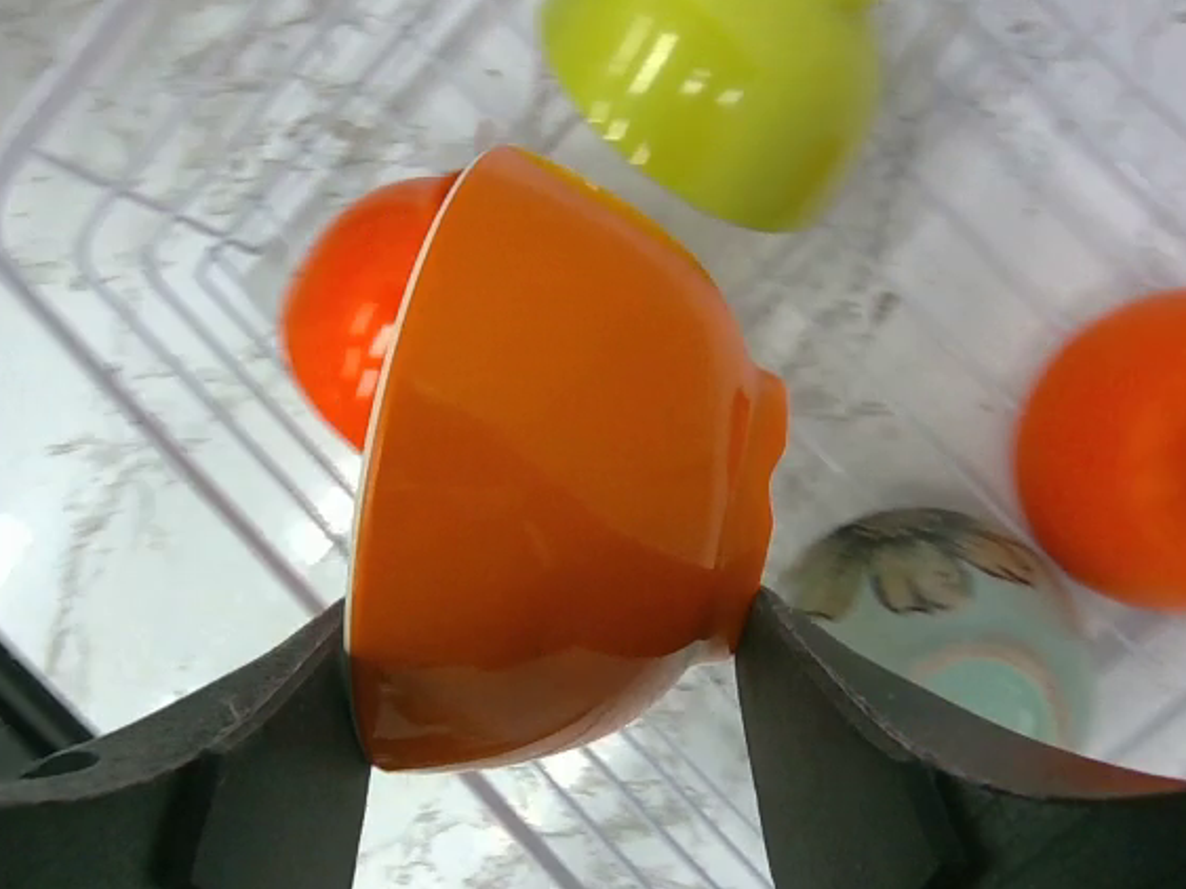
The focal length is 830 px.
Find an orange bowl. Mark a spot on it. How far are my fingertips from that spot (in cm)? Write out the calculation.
Where the fingertips would meet: at (561, 606), depth: about 14.9 cm
Orange bowl: at (557, 468), depth: about 10.8 cm
Ahead = object depth - fingertip depth = 10.8 - 14.9 = -4.1 cm
Right of the fingertips: about 0.0 cm
Down from the fingertips: about -2.4 cm
Straight-line distance = sqrt(ahead^2 + right^2 + down^2) = sqrt((-4.1)^2 + 0.0^2 + (-2.4)^2) = 4.8 cm
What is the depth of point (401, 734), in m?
0.118
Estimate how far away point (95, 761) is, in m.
0.075
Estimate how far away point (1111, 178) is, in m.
0.302
